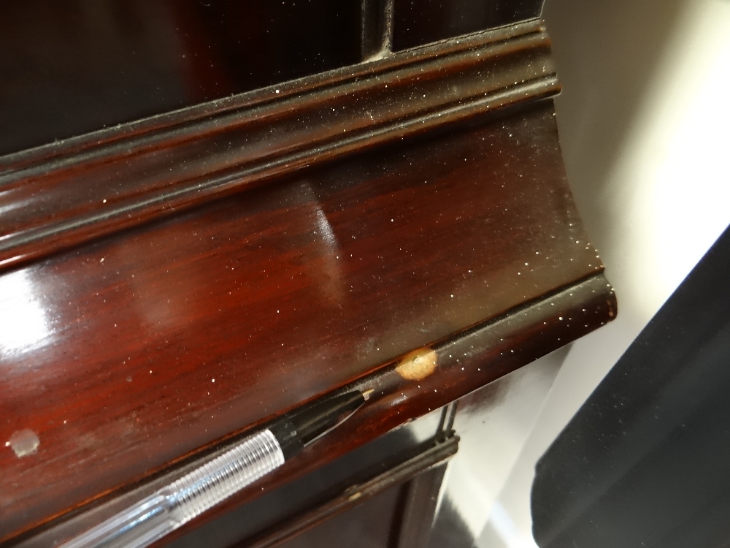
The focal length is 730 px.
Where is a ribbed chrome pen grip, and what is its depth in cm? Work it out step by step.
Position in the image: (223, 476)
Endpoints: (170, 508), (278, 443)
Apparent size = √((278 − 170)² + (508 − 443)²) = 126 px
Real size ≈ 3.1 cm
Distance from the camera = focal length × real size / apparent size = 730 × 3.1 / 126 = 18.0 cm
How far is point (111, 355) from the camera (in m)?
0.177
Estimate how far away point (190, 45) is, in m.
0.173
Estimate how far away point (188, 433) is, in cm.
17.6
